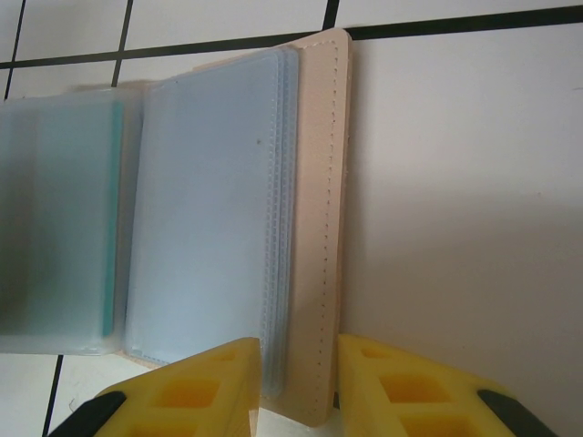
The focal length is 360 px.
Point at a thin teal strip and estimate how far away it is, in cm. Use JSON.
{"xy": [113, 209], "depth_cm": 12.5}
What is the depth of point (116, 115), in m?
0.131
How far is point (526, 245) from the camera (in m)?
0.077
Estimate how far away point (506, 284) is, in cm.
7.8
